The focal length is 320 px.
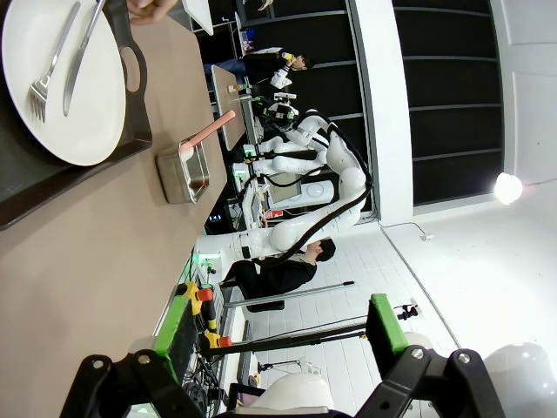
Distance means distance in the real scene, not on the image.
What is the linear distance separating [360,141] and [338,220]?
13.638ft

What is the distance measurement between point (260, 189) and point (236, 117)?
74.3cm

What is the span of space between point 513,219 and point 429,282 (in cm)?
215.2

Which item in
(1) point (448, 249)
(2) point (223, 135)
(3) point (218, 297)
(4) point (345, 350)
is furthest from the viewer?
(1) point (448, 249)

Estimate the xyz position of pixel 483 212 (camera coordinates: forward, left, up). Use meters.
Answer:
(4.524, -3.457, 0.035)

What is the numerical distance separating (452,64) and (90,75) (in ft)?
17.703

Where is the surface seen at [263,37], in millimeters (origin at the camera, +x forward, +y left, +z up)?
(4426, 217, 2756)

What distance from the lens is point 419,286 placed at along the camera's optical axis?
3.453m

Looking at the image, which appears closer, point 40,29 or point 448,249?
point 40,29

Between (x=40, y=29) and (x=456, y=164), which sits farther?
(x=456, y=164)

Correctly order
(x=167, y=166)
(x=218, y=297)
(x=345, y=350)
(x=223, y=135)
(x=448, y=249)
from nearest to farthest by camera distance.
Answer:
(x=167, y=166)
(x=218, y=297)
(x=223, y=135)
(x=345, y=350)
(x=448, y=249)

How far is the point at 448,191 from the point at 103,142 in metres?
5.607

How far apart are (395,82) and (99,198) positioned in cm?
485.7

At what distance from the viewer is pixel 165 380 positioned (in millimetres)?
85

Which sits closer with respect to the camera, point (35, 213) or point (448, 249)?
point (35, 213)

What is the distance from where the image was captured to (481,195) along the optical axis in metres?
4.927

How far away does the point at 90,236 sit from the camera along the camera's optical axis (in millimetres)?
340

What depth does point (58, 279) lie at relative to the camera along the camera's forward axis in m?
0.266

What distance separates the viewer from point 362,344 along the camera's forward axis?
2882 mm

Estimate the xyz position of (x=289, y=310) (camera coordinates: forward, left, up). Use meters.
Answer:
(3.631, -0.145, -1.141)

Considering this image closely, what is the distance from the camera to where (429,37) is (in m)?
4.061

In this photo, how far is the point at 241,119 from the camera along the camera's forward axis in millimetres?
2910

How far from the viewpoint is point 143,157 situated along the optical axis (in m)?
0.522
